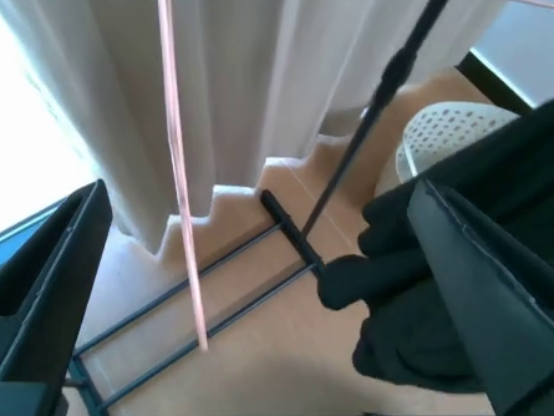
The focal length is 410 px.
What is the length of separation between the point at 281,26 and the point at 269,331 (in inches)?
32.06

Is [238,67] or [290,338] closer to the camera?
[238,67]

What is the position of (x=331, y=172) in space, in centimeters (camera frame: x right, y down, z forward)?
(18.0, -12.0, 140.0)

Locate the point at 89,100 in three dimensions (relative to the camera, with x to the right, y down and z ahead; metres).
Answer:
(-0.296, -0.170, 0.613)

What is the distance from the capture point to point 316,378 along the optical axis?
113.8 centimetres

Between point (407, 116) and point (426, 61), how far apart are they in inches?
8.15

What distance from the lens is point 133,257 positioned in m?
1.22

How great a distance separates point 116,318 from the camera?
44.74 inches

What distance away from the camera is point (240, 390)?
43.35 inches

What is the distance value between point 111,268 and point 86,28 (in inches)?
31.79

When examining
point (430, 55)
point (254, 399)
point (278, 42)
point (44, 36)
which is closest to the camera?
point (44, 36)

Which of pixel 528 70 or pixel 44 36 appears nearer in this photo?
pixel 44 36

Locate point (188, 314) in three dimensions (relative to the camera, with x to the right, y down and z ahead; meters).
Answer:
(-0.258, 0.309, 1.164)

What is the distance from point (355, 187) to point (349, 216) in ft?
0.36

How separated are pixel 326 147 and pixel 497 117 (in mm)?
501

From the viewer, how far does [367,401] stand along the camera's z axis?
1130 mm

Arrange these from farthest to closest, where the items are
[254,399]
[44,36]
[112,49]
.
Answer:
[254,399]
[112,49]
[44,36]

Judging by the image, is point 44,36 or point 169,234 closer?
point 44,36

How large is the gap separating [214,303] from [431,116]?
2.686 feet

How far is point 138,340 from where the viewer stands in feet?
3.67

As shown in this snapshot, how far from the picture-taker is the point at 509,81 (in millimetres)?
1478

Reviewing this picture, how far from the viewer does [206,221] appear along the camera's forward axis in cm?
129.4

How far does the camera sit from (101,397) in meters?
1.04
